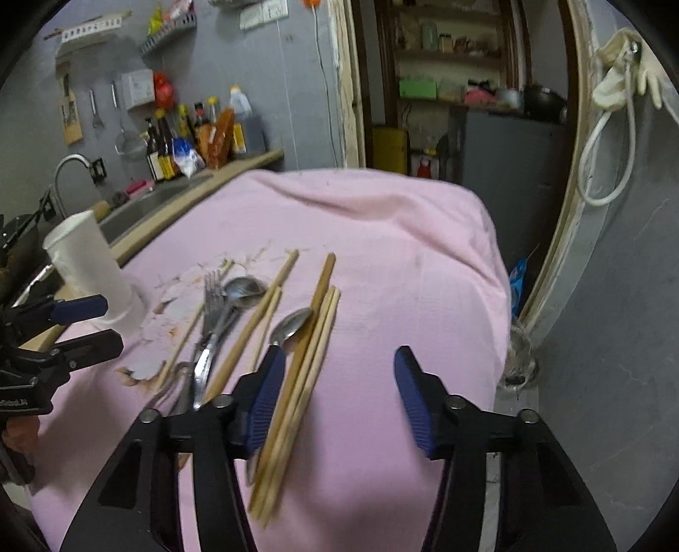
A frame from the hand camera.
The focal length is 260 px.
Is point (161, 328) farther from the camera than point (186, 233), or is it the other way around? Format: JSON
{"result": "point (186, 233)"}
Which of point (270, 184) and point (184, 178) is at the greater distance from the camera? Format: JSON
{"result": "point (184, 178)"}
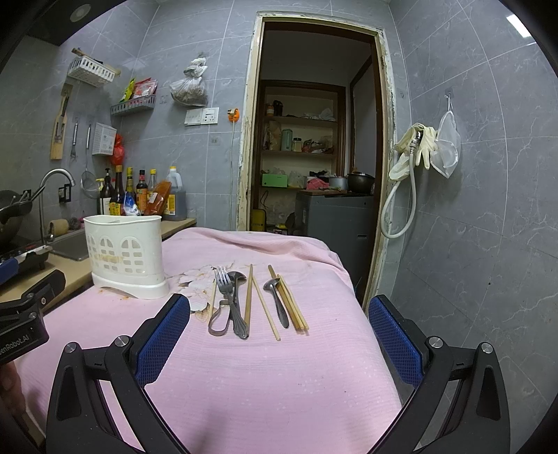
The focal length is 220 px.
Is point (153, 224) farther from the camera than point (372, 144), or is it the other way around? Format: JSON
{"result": "point (372, 144)"}
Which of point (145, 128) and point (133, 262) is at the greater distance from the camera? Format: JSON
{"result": "point (145, 128)"}
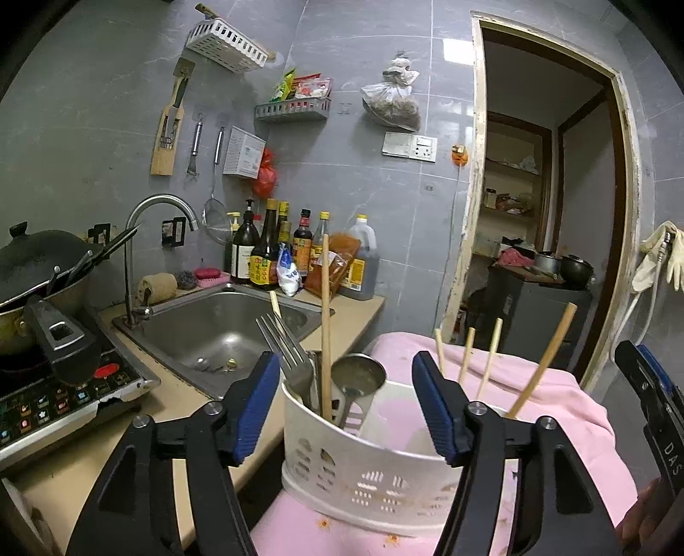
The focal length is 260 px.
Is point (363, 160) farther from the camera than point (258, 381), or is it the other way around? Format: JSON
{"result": "point (363, 160)"}
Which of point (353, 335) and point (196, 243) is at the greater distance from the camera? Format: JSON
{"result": "point (196, 243)"}
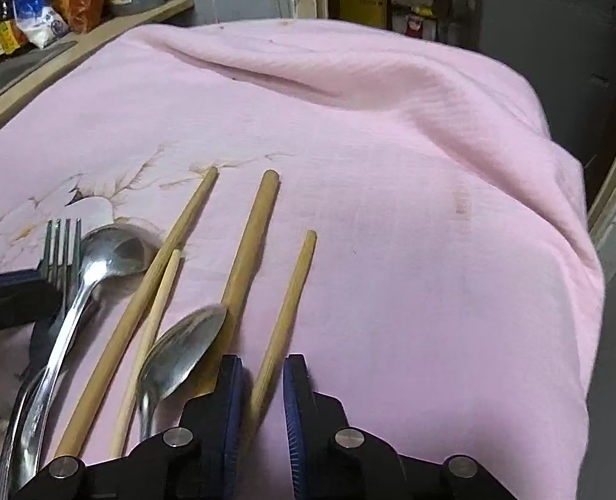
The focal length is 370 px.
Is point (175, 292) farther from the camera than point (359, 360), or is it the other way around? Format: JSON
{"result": "point (175, 292)"}
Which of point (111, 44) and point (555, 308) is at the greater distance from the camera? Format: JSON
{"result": "point (111, 44)"}
